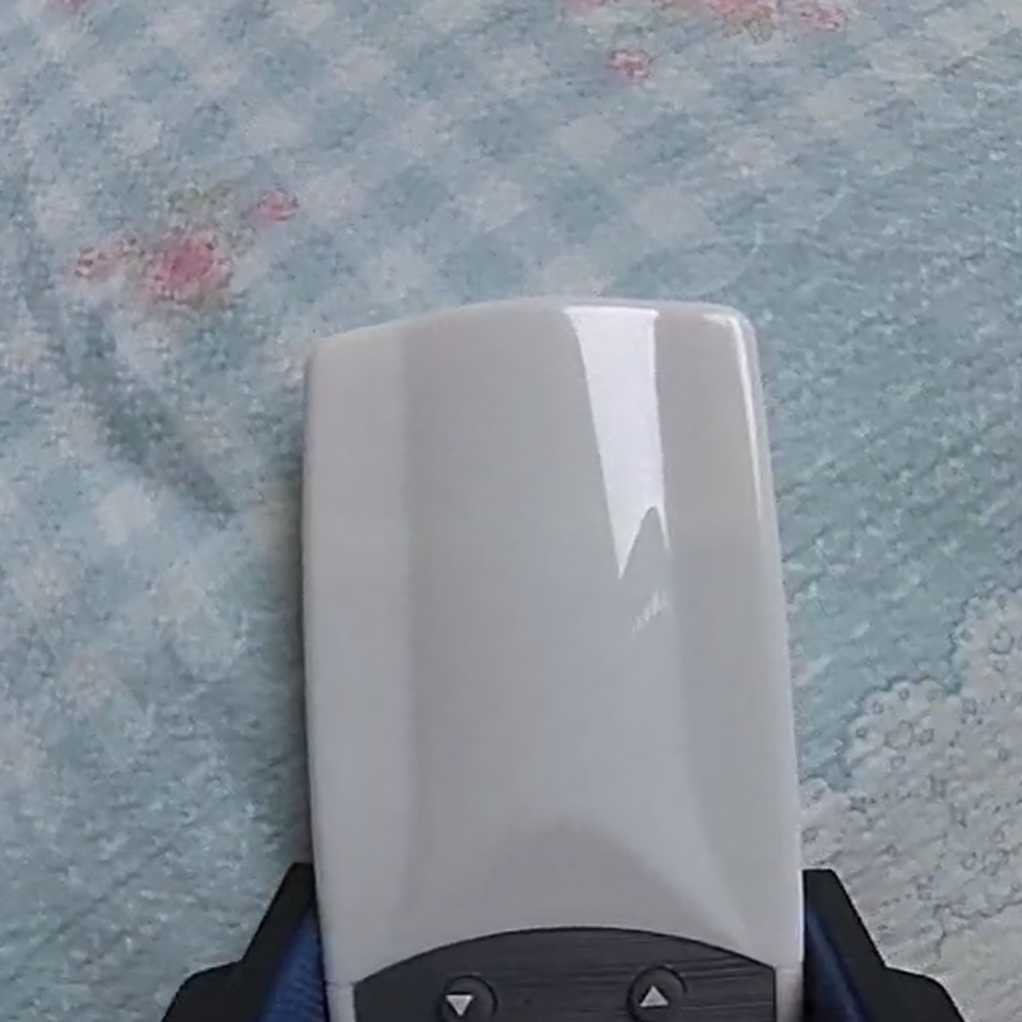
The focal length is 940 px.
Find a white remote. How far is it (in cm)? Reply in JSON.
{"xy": [541, 555], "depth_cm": 10.6}
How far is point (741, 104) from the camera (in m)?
0.13
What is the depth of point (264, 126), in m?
0.13
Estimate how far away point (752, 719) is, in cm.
10.4
